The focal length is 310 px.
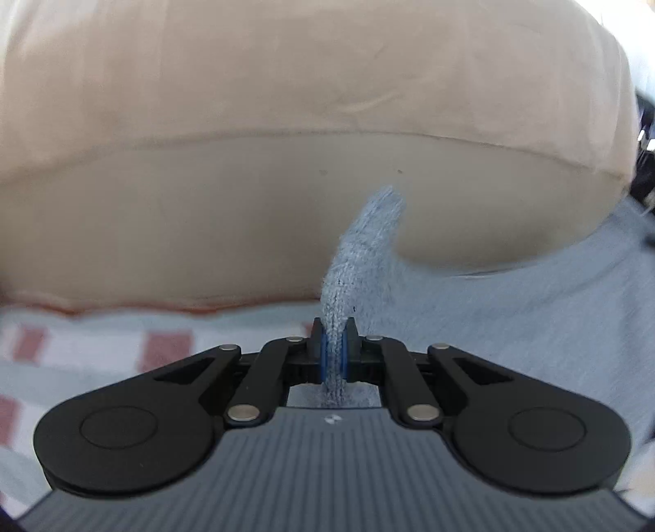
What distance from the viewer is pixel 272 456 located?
0.176 ft

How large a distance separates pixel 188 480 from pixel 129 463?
1.5 centimetres

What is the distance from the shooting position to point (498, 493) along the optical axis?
0.130 ft

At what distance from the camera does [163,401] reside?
0.213 ft

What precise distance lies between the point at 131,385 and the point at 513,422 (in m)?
0.100

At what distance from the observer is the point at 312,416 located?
0.213 ft

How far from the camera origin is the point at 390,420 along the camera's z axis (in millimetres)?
64

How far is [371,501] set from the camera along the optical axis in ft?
0.139

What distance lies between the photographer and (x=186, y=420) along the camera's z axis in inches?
2.36

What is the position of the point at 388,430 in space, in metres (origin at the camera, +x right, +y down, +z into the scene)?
(0.013, 0.035, 0.061)

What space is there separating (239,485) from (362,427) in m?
0.030

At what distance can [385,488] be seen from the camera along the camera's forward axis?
4.5cm

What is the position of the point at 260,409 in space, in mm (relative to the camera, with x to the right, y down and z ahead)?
(-17, 32, 66)

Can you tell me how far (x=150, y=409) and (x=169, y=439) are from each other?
0.041 feet

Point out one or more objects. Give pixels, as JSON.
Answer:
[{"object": "checked blanket", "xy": [163, 352]}, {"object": "fuzzy grey-blue knit sweater", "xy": [511, 311]}]
